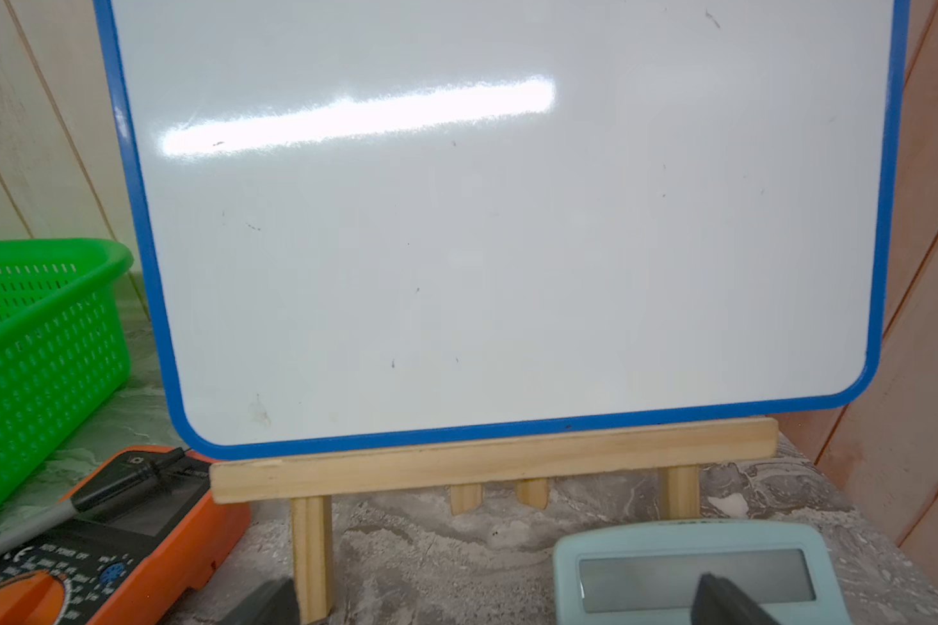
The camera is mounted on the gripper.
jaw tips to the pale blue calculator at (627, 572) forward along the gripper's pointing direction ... 6.6 cm.
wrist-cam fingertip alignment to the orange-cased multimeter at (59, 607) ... 18.1 cm left and 7.6 cm down.
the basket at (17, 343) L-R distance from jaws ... 28.5 cm left.
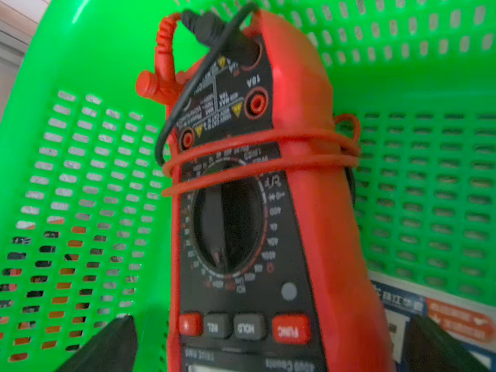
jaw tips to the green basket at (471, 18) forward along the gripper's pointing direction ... 6.1 cm.
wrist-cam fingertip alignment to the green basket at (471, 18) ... 7.4 cm right and 8.6 cm up.
